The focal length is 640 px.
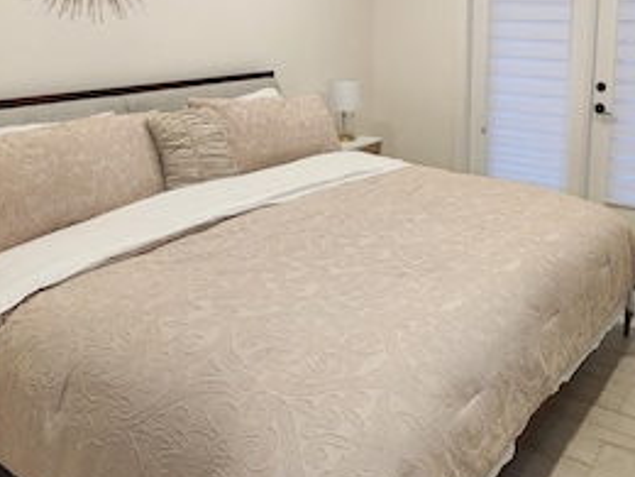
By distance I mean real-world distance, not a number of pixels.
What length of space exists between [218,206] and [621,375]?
5.65 feet

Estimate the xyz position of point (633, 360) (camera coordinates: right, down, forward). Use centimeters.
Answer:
(133, 51, 264)

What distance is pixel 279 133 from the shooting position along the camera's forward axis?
10.5 feet

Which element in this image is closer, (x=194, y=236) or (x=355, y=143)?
(x=194, y=236)

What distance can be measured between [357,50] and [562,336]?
9.89ft

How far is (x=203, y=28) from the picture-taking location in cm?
350

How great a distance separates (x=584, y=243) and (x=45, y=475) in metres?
1.72

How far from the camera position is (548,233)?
224 centimetres

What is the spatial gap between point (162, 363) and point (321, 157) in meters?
1.82

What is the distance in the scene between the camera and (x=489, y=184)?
9.42 feet

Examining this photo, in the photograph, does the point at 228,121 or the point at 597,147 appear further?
the point at 597,147

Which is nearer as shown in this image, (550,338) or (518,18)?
(550,338)

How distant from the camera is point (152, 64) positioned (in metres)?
3.35

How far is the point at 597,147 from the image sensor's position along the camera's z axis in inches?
149

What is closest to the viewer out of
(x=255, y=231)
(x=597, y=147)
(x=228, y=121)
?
(x=255, y=231)

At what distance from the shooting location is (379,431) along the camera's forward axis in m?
1.42

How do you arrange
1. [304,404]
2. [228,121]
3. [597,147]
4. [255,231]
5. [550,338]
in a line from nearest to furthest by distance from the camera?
[304,404] → [550,338] → [255,231] → [228,121] → [597,147]

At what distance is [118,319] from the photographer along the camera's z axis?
182cm

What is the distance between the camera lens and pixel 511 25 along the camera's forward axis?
3912 mm

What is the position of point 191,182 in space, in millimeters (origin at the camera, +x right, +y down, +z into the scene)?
(-504, -262, 2880)

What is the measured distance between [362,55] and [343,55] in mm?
223

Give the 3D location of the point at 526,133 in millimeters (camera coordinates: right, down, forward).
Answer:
(1399, -698, 4089)

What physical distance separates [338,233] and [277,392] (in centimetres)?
93
